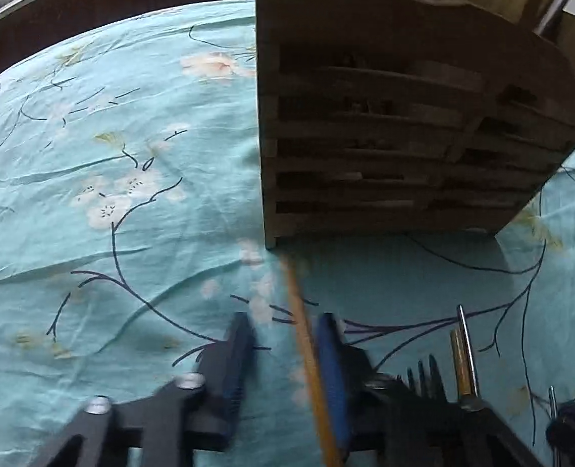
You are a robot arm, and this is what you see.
Please report the distance between the lens and the surface at column 47, row 361.
Answer: It's about 11.2 centimeters away.
Checking: how far is the surface at column 143, row 234 from my camera right now?
Answer: Depth: 15.3 centimeters.
distance camera the surface at column 310, row 257
Answer: That's 15.2 centimeters.
Could you work out the distance between the surface at column 47, row 361 and the surface at column 372, row 283?
Answer: They're about 16.7 centimeters apart.
Estimate depth: the surface at column 198, row 442.
Answer: Roughly 6.5 centimeters.
